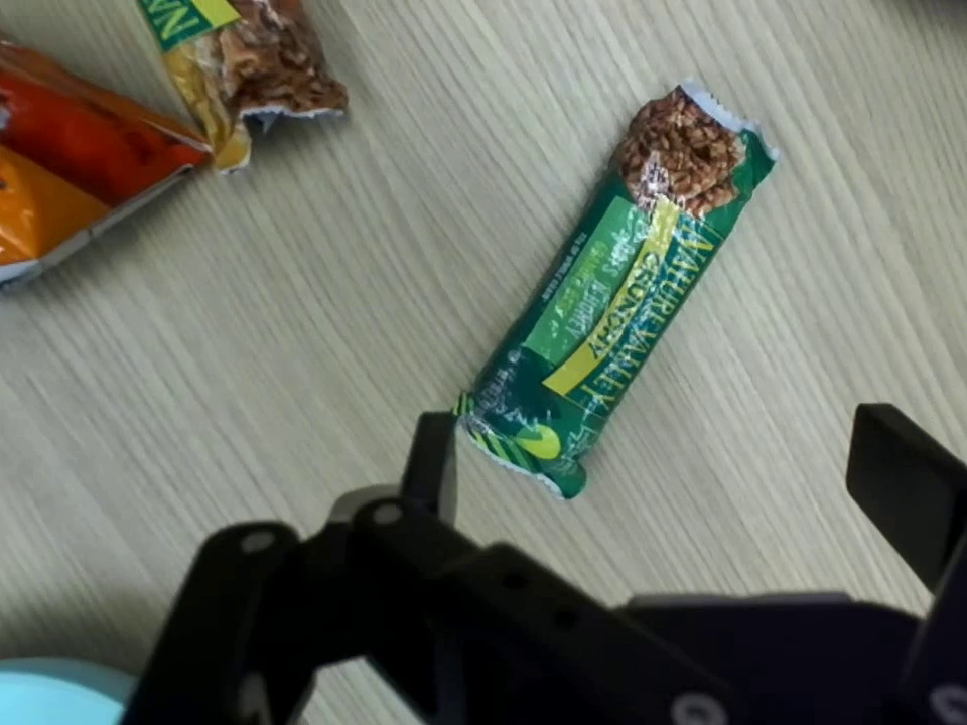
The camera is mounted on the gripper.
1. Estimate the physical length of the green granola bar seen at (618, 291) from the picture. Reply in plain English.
Approximately 0.125m.
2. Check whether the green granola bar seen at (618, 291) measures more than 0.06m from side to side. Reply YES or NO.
NO.
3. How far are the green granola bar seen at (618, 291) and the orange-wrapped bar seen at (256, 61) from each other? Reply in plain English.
The distance is about 0.121m.
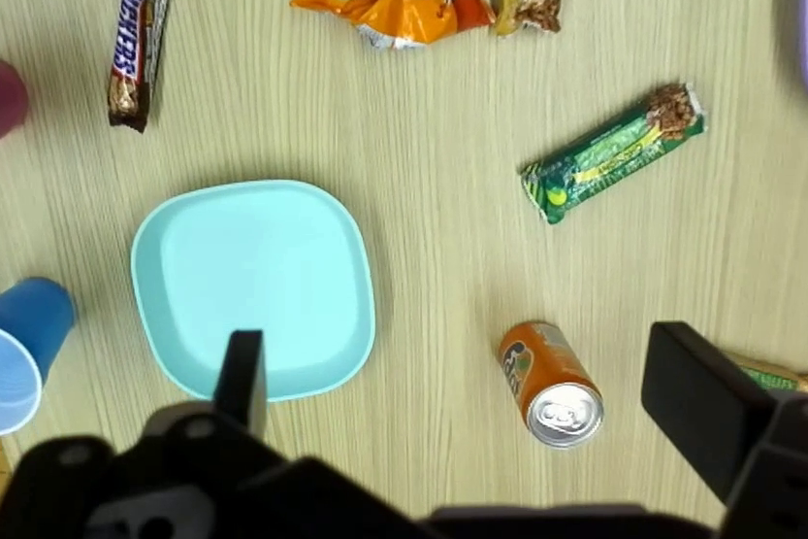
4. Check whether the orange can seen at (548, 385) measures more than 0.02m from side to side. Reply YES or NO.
YES.
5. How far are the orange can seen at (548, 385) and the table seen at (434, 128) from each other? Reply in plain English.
The distance is about 0.205m.
